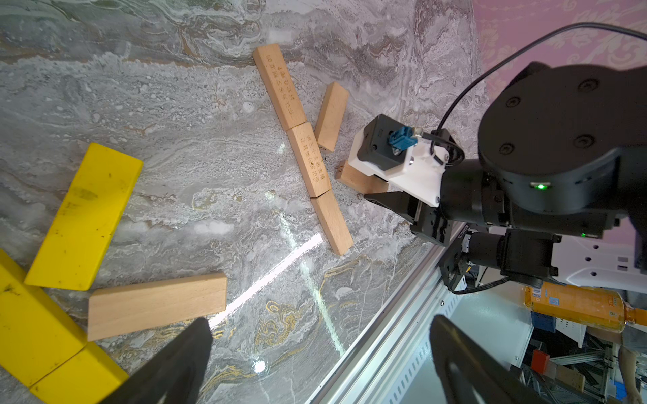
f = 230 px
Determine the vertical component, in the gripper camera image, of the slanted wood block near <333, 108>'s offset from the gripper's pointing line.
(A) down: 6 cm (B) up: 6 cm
(B)

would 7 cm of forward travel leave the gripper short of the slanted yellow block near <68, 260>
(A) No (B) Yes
(A)

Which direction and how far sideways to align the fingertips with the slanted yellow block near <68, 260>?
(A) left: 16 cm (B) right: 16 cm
(A)

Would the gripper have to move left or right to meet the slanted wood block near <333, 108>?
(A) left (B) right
(B)

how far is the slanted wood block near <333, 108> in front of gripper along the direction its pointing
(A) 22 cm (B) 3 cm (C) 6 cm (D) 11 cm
(A)

